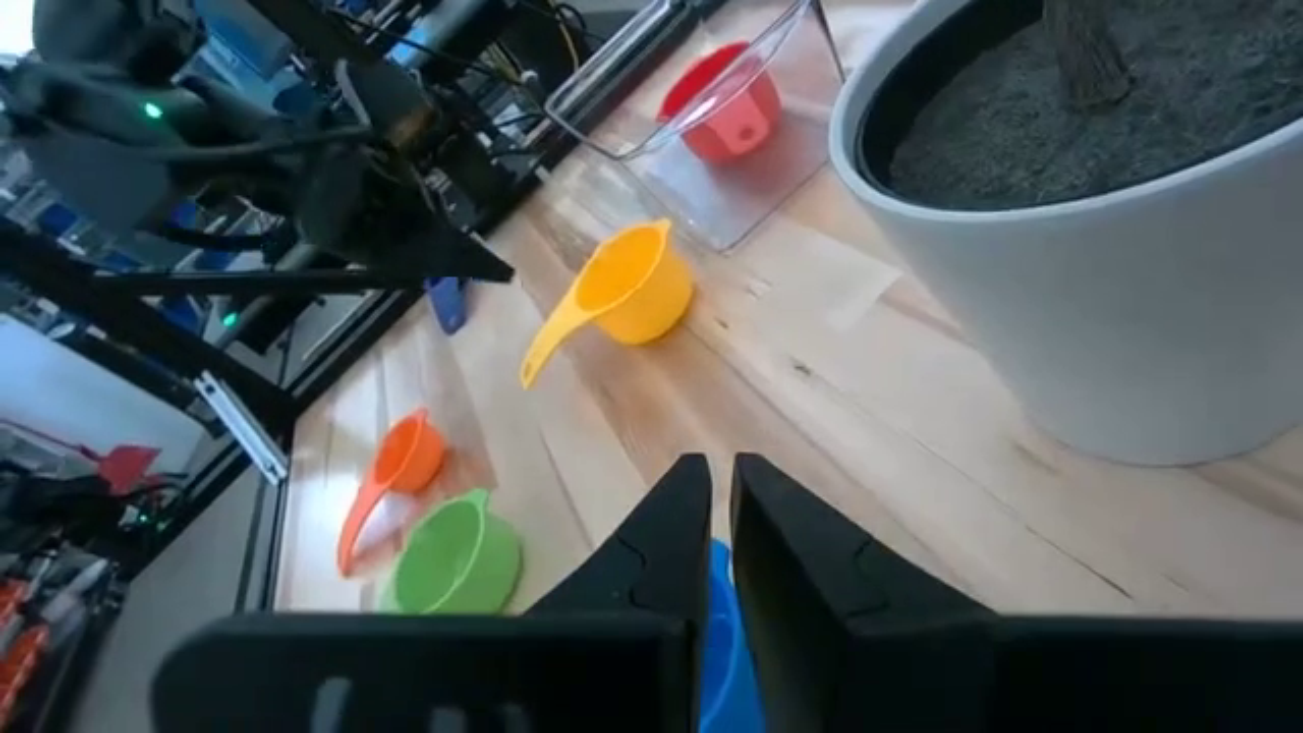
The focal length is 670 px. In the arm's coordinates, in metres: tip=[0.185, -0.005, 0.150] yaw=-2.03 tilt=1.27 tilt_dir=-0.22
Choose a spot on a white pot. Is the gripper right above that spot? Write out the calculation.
White pot: pixel (1120, 294)
Where the gripper would land: below the image
Offset right in the image: about 0.076 m
Offset up in the image: about 0.056 m
Image right, in the arm's axes = (cos(yaw), sin(yaw)) = (cos(-2.03), sin(-2.03)) = (-0.443, -0.896)
Image up, in the arm's axes = (-sin(yaw), cos(yaw)) = (0.896, -0.443)
Move = offset right * image right + offset up * image up = 0.076 * (-0.443, -0.896) + 0.056 * (0.896, -0.443) = (0.017, -0.093) m
Goal = tip + move = (0.185, -0.005) + (0.017, -0.093) = (0.202, -0.098) m
Length of the move = sqrt(0.017^2 + (-0.093)^2) = 0.095 m
Lined up (within 0.02 m)? 0.095 >= 0.02, so no
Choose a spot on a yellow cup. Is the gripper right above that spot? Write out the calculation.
Yellow cup: pixel (640, 255)
Where the gripper would land: below the image
Offset right in the image: about -0.118 m
Offset up in the image: about 0.320 m
Image right, in the arm's axes = (cos(yaw), sin(yaw)) = (cos(-2.03), sin(-2.03)) = (-0.443, -0.896)
Image up, in the arm's axes = (-sin(yaw), cos(yaw)) = (0.896, -0.443)
Move = offset right * image right + offset up * image up = -0.118 * (-0.443, -0.896) + 0.320 * (0.896, -0.443) = (0.339, -0.036) m
Goal = tip + move = (0.185, -0.005) + (0.339, -0.036) = (0.524, -0.041) m
Length of the move = sqrt(0.339^2 + (-0.036)^2) = 0.341 m
Lined up (within 0.02 m)? 0.341 >= 0.02, so no
